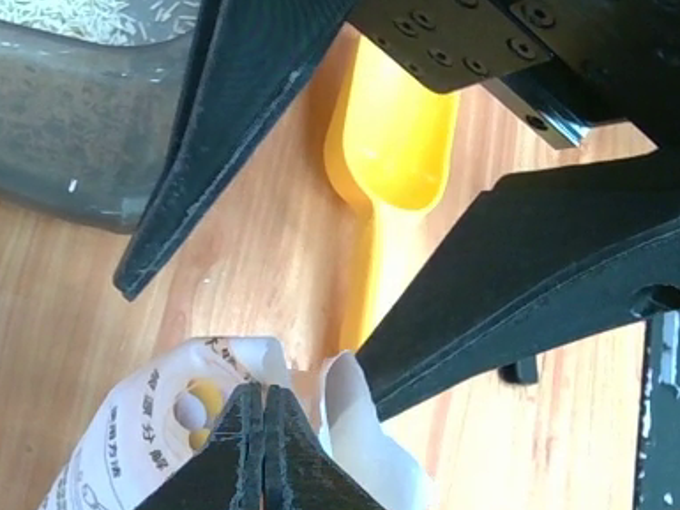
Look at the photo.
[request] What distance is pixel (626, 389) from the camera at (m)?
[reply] ~0.438 meters
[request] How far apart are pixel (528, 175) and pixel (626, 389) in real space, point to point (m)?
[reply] ~0.300 meters
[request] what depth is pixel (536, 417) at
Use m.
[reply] ~0.406 meters
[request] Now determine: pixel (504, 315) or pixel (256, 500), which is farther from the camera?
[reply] pixel (504, 315)
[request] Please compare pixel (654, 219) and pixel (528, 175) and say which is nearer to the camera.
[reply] pixel (654, 219)
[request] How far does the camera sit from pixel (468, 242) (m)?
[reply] ~0.179 meters
